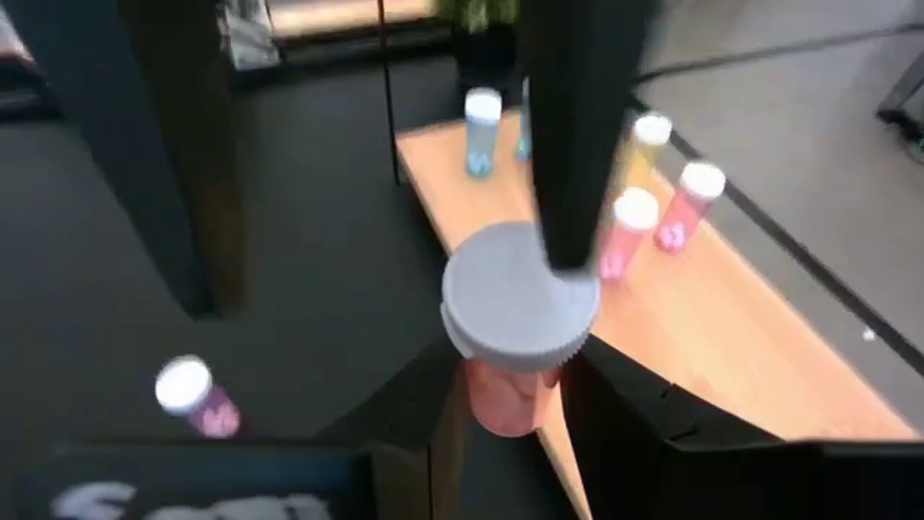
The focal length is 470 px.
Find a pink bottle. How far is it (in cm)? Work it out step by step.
Location: (700, 188)
Endpoints: (671, 252), (710, 163)
Apparent size = sqrt((710 - 671)**2 + (252 - 163)**2) = 97 px
True size ~ 6.6 cm
Distance from the camera = focal length * true size / apparent size = 470 * 6.6 / 97 = 32.0 cm
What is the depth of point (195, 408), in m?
0.246
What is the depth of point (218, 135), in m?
0.072
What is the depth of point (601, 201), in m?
0.067
